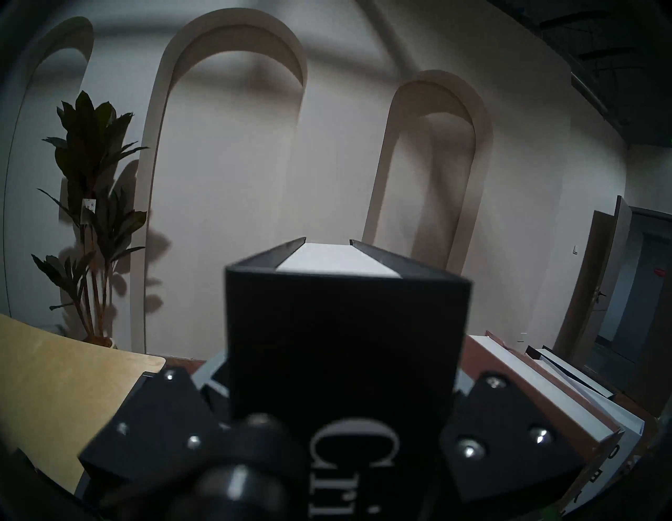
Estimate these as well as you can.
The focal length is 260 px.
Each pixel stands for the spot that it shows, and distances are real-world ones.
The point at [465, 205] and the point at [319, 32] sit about 1.5 m from each other.
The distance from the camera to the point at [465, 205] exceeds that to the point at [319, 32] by 0.6 m.
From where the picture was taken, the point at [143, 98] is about 1.1 m away.
